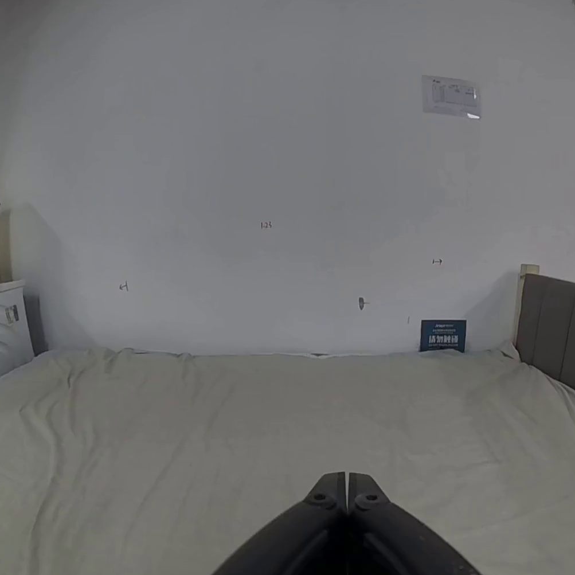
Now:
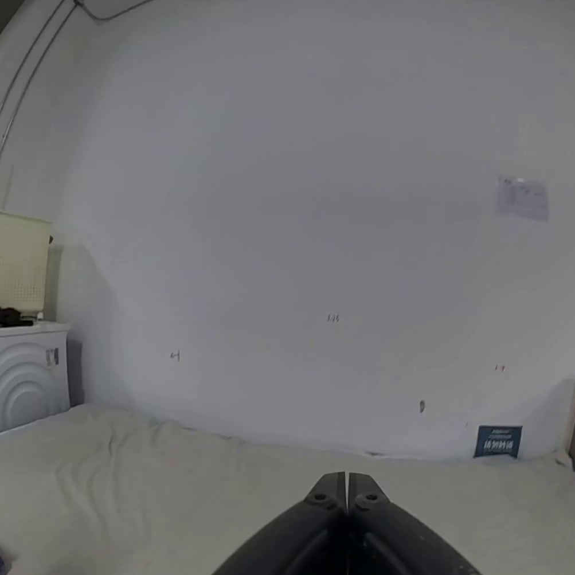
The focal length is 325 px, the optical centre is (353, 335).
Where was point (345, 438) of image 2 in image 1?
[290, 342]
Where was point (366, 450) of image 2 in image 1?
[311, 352]
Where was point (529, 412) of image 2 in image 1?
[472, 306]
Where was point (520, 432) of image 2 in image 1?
[465, 326]
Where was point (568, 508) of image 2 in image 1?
[509, 393]
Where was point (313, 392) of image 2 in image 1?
[254, 300]
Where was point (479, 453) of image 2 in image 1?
[424, 348]
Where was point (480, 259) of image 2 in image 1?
[409, 155]
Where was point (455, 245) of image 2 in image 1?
[383, 143]
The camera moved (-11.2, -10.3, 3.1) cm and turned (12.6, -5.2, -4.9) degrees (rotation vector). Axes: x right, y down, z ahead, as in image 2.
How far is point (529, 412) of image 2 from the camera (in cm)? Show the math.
In image 1: (472, 306)
Lens distortion: too large to triangulate
Depth ≈ 108.0 cm
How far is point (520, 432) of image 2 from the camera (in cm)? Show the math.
In image 1: (465, 326)
Lens distortion: too large to triangulate
Depth ≈ 108.5 cm
